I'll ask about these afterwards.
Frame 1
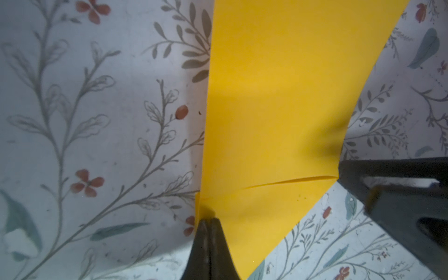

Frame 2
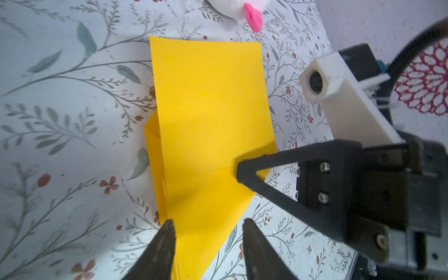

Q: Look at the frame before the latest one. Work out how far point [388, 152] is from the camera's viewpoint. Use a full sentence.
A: The estimated depth of point [388, 152] from the camera is 12.5 cm.
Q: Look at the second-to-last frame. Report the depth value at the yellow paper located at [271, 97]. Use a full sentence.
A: The camera depth at the yellow paper located at [271, 97] is 9.1 cm.
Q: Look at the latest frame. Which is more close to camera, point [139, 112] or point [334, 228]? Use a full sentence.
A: Weighing point [139, 112] against point [334, 228] for camera distance, the nearer is point [334, 228].
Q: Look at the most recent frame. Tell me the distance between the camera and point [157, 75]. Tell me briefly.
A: Point [157, 75] has a depth from the camera of 11.3 cm.
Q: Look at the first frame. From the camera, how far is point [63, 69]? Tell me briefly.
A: The camera sees point [63, 69] at a depth of 6.9 cm.
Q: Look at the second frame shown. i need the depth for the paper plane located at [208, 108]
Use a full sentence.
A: The camera depth at the paper plane located at [208, 108] is 12.8 cm.
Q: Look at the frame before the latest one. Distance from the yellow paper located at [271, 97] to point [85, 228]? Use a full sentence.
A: Taking depth into account, point [85, 228] and the yellow paper located at [271, 97] are 12.1 cm apart.
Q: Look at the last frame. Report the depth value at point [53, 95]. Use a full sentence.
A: From where the picture was taken, point [53, 95] is about 11.6 cm away.
